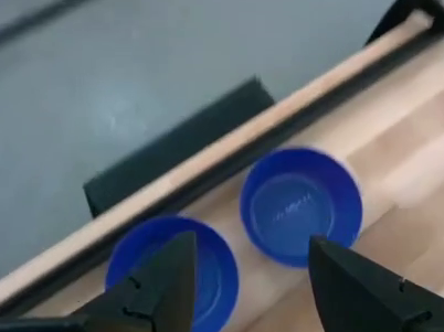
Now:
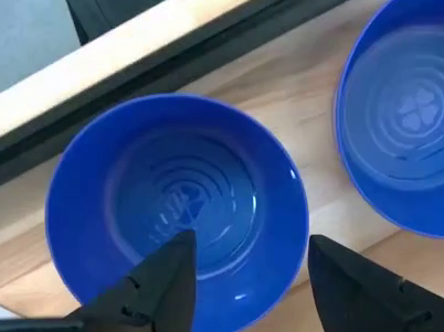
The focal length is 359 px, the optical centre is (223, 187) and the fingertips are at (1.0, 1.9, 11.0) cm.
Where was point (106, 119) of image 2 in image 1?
[134, 232]
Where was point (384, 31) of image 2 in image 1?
[262, 179]
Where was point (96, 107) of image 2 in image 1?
[128, 229]
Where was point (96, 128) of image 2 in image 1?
[130, 236]
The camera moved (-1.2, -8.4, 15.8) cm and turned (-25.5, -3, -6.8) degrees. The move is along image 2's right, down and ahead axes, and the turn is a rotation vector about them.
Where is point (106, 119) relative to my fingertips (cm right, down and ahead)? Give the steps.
Same point in image 1: (134, 232)
Lens distortion: small
Without the rotation = (134, 232) rotated by (25.5, 3, 6.8) degrees = (155, 58)
Disparity in y = 58 − 119 = -61 px
Pixels from centre = 58 − 187 = -129 px
Depth = (focal length × move down − pixels from centre × move ahead) ÷ disparity = (359 × (-8.4) − (-129) × 15.8) ÷ (-61) = (-3015.6 − (-2038.2)) ÷ (-61) = -977.4 ÷ (-61) = 16.0 cm
Right of the camera = (x − centre x) × depth ÷ focal length = (106 − 223) × 16.0 ÷ 359 = -5.2 cm
Down from the camera = (y − centre y) × depth ÷ focal length = (119 − 187) × 16.0 ÷ 359 = -3.0 cm
From the fingertips = (right, down, depth) − fingertips = (-5.2, -3.0, 16.0) − (1.0, 1.9, 11.0) = (-6.2, -4.9, 5.0) cm
Would the fingertips close on that exact spot? no
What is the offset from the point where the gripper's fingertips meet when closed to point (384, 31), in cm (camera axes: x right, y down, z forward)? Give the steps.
Same point in image 1: (262, 179)
Lens distortion: small
Without the rotation = (262, 179) rotated by (25.5, 3, 6.8) degrees = (298, 12)
Disparity in x = 298 − 384 = -86 px
Pixels from centre = 298 − 223 = 75 px
Depth = (focal length × move right − pixels from centre × move ahead) ÷ disparity = (359 × (-1.2) − 75 × 15.8) ÷ (-86) = (-430.8 − 1185) ÷ (-86) = -1615.8 ÷ (-86) = 18.8 cm
Right of the camera = (x − centre x) × depth ÷ focal length = (384 − 223) × 18.8 ÷ 359 = 8.4 cm
Down from the camera = (y − centre y) × depth ÷ focal length = (31 − 187) × 18.8 ÷ 359 = -8.2 cm
From the fingertips = (right, down, depth) − fingertips = (8.4, -8.2, 18.8) − (1.0, 1.9, 11.0) = (7.4, -10.1, 7.8) cm
Would the fingertips close on that exact spot? no
